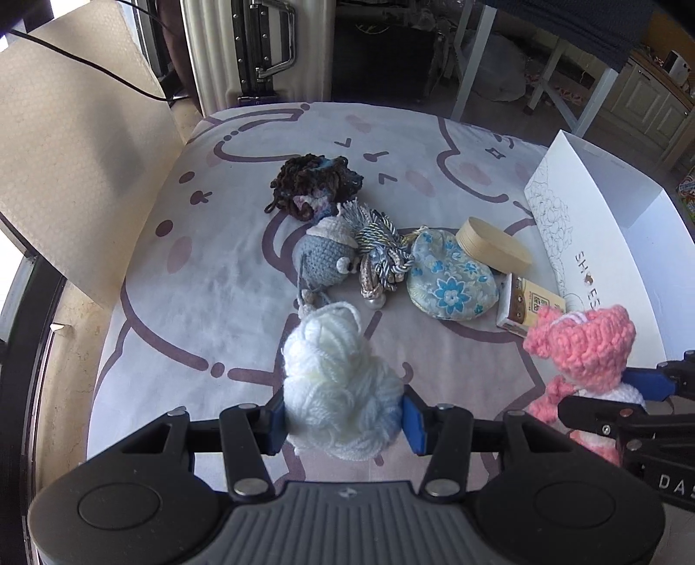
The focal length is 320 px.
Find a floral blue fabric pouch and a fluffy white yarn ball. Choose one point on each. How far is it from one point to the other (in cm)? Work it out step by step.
Floral blue fabric pouch: pixel (450, 285), depth ≈ 27.1 cm
Fluffy white yarn ball: pixel (343, 395), depth ≈ 11.8 cm
Difference across the image ≈ 10.7 cm
Depth difference = 27.1 − 11.8 = 15.3 cm
Distance = √(difference across the image² + depth difference²) = √(10.7² + 15.3²) = 18.7 cm
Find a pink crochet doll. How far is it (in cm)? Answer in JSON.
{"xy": [590, 346], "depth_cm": 12.6}
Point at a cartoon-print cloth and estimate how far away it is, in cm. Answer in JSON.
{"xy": [206, 312], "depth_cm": 27.8}
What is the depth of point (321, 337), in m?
0.12
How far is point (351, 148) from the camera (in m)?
0.39
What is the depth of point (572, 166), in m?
0.27
